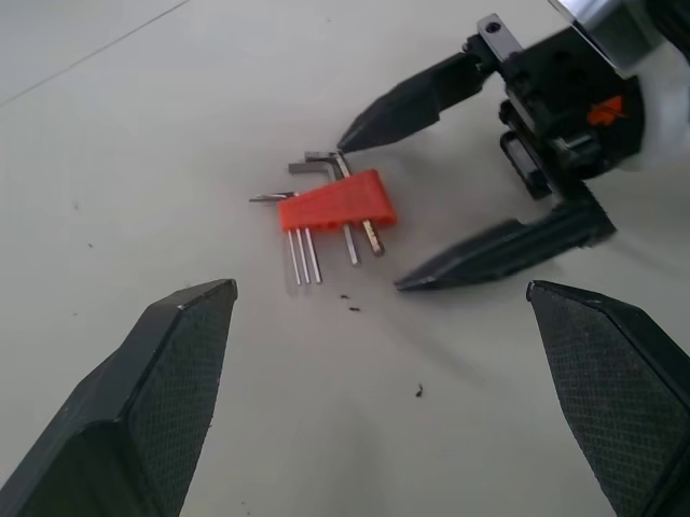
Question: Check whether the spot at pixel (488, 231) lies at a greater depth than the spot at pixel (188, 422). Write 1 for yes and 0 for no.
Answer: 1

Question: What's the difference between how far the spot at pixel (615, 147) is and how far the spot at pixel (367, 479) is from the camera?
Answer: 2.1 centimeters

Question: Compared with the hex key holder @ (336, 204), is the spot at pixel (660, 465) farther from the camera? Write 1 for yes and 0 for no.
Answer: 0

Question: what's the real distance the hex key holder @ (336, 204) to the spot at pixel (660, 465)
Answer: 13.9 centimeters

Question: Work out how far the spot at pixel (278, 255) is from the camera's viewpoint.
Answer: 17.1 centimeters

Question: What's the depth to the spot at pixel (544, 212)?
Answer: 18.6 centimeters

